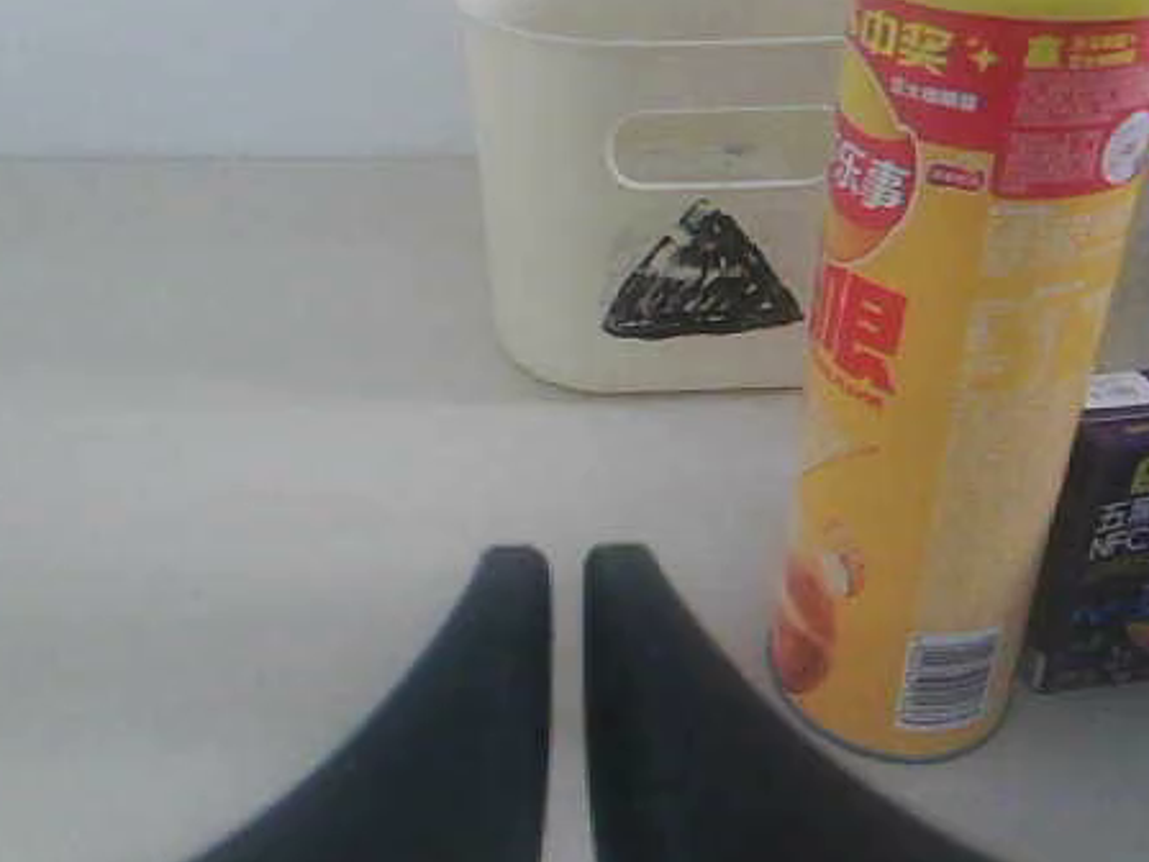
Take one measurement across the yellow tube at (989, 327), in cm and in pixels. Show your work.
True span: about 6.1 cm
Edge pixels: (816, 278), (1095, 357)
Span in pixels = sqrt((1095 - 816)^2 + (357 - 278)^2) = 290 px
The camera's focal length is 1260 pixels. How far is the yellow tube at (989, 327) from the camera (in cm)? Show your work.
Distance from the camera = focal length * true span / span in pixels = 1260 * 6.1 / 290 = 26.5 cm
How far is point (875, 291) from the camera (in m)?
0.268
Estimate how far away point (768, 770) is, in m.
0.076
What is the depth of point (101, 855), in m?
0.312
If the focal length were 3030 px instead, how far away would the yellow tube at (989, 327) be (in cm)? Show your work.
Distance from the camera = focal length * true span / span in pixels = 3030 * 6.1 / 290 = 63.7 cm
